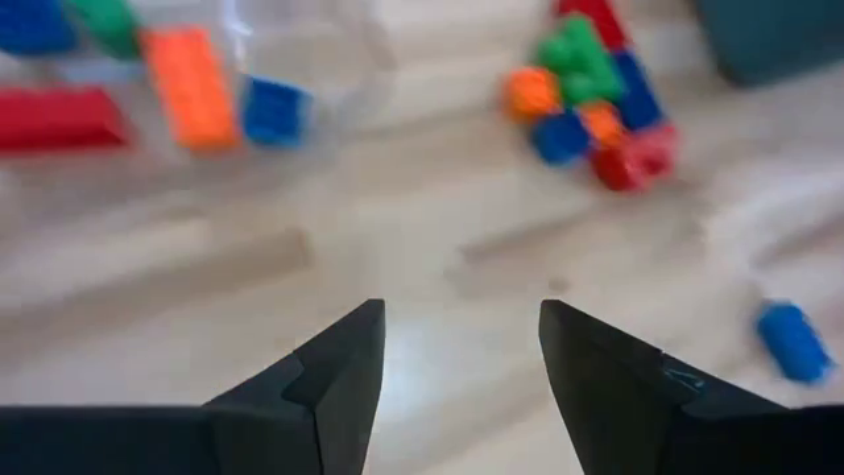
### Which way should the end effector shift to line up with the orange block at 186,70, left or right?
Left

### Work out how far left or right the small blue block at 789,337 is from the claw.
0.294 m right

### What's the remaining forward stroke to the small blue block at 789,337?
0.211 m

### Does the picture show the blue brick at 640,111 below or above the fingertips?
Above

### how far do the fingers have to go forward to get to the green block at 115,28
0.142 m

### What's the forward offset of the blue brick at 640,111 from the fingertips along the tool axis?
0.247 m

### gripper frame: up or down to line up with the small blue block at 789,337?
Down

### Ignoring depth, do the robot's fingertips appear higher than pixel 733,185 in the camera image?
No

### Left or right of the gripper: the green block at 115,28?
Left

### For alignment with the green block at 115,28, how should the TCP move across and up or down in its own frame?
0.169 m left, 0.084 m up

